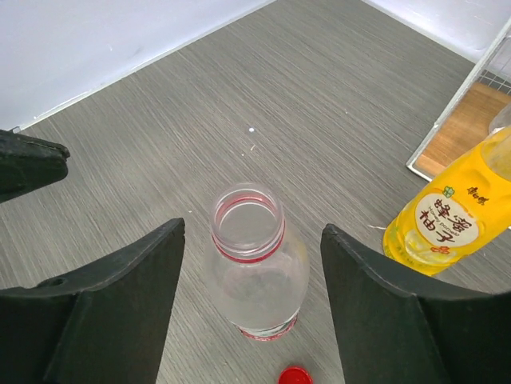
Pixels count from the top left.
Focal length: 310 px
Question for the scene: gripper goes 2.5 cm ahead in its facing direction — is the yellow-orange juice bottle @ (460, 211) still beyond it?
Yep.
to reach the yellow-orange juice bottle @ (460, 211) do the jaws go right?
Yep.
